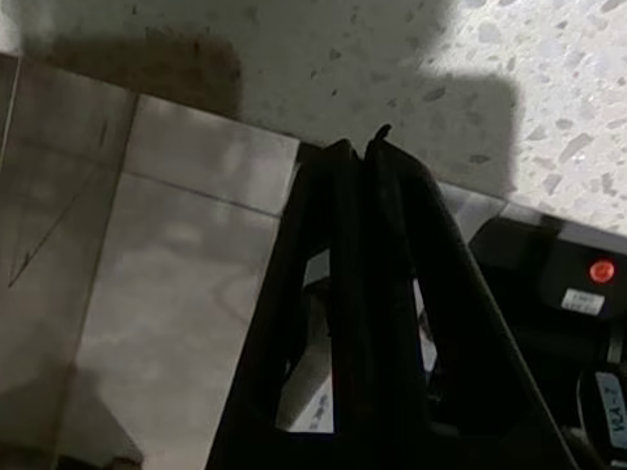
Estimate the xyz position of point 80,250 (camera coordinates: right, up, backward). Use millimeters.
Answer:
(-267, -16, -978)

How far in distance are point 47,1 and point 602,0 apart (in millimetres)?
112

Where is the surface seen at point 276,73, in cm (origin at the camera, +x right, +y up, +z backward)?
(-0.8, 3.4, -17.7)

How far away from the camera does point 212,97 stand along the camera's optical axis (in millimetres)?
179

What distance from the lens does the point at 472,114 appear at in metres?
0.180

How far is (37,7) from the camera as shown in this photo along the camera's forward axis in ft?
0.563

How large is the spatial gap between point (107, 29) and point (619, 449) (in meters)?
0.305

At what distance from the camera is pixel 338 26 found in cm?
17.3

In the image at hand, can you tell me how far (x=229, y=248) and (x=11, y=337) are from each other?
18.33 inches

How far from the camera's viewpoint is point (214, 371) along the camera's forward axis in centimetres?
125.2

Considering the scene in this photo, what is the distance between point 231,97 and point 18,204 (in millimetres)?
482

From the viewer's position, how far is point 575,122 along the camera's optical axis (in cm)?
18.0

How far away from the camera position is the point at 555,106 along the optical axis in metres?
0.179

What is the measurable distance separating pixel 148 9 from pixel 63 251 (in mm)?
748

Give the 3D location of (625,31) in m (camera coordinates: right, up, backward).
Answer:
(0.063, 0.041, -0.172)

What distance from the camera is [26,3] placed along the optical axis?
0.171 meters

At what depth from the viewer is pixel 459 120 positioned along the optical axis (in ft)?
0.592
